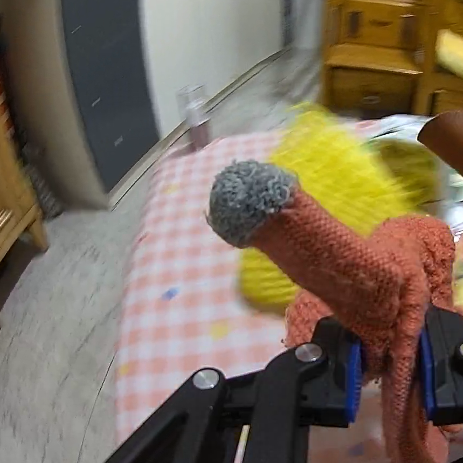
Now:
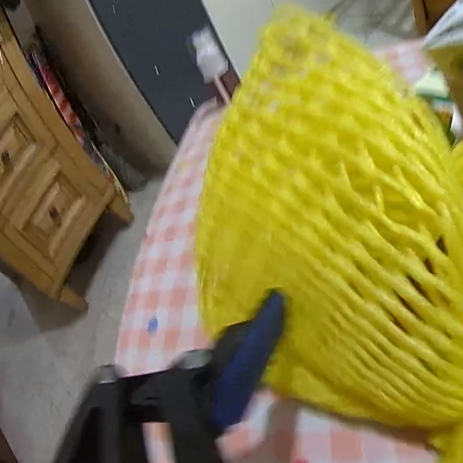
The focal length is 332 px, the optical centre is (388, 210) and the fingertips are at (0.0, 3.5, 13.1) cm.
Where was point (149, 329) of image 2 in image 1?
[166, 297]
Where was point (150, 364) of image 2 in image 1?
[171, 320]
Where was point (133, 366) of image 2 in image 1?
[153, 326]
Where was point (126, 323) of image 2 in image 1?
[138, 296]
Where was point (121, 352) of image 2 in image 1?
[133, 318]
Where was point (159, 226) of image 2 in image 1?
[160, 228]
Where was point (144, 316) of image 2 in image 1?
[159, 289]
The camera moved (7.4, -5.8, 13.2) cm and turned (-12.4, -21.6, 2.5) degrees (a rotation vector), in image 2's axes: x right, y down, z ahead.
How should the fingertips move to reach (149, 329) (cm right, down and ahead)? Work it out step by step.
Match in image 1: (166, 297)
Lens distortion: too large to triangulate
Estimated depth ≈ 17.3 cm
Right of the camera ≈ -16.4 cm
Down from the camera ≈ 8.2 cm
From the fingertips = (right, down, depth) − fingertips = (-16.4, 8.2, 17.3) − (0.0, 3.5, 13.1) = (-16.4, 4.7, 4.2) cm
Between the fingers? no
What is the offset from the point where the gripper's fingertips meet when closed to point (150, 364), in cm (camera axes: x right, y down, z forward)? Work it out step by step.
Match in image 1: (171, 320)
Lens distortion: too large to triangulate
Estimated depth ≈ 15.6 cm
Right of the camera ≈ -15.3 cm
Down from the camera ≈ 9.9 cm
From the fingertips = (right, down, depth) − fingertips = (-15.3, 9.9, 15.6) − (0.0, 3.5, 13.1) = (-15.3, 6.4, 2.5) cm
Between the fingers? no
